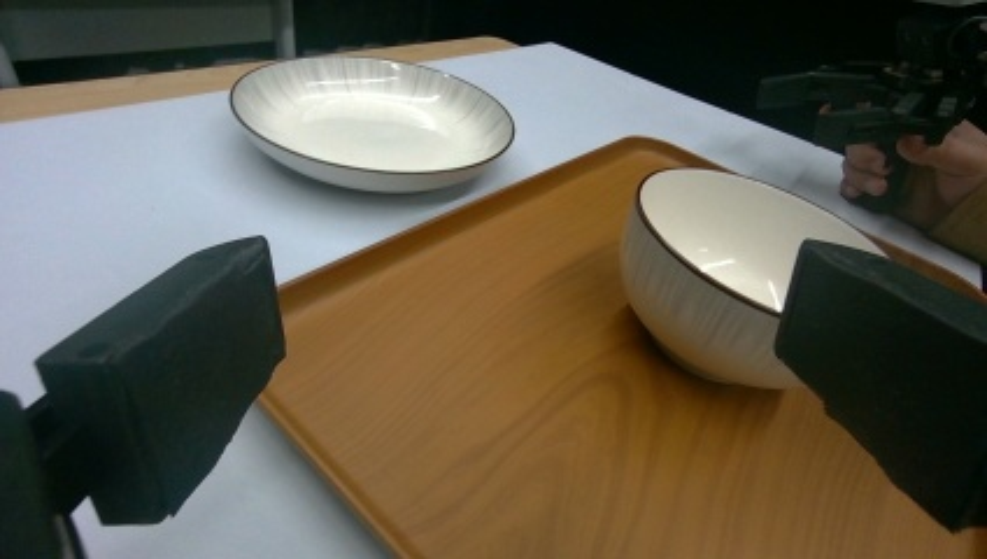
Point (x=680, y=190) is 56 mm above the table.
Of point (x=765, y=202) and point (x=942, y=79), point (x=765, y=202) is lower.
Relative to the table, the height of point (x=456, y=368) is 0 mm.
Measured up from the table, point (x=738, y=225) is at 45 mm.
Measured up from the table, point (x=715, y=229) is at 40 mm.
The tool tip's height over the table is 99 mm.
